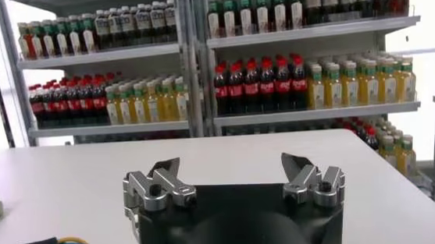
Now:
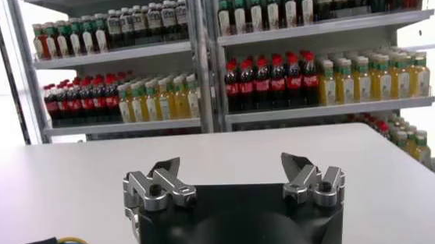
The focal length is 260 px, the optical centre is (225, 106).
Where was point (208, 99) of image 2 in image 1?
[198, 101]
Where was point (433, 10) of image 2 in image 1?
[419, 16]
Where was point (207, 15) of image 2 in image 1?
[196, 17]
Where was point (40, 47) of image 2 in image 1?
[25, 47]
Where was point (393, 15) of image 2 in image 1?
[380, 20]
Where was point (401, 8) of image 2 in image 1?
[389, 14]
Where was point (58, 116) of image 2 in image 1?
[43, 117]
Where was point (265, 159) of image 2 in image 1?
[248, 166]
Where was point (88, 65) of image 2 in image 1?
[76, 66]
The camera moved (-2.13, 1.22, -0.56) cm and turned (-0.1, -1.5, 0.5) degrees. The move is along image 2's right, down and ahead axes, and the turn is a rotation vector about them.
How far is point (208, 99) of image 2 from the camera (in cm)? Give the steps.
In image 1: (198, 101)
Lens distortion: small
With the camera's turn undone = (198, 101) rotated by (0.1, 1.5, -0.5) degrees = (205, 101)
Disparity in x = 205 - 208 = -3 px, too small to triangulate
Estimated depth ≈ 111.7 cm
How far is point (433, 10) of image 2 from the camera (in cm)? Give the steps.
In image 1: (419, 16)
Lens distortion: small
With the camera's turn undone = (419, 16) rotated by (0.1, 1.5, -0.5) degrees = (429, 12)
Disparity in x = 429 - 433 = -4 px, too small to triangulate
Estimated depth ≈ 101.9 cm
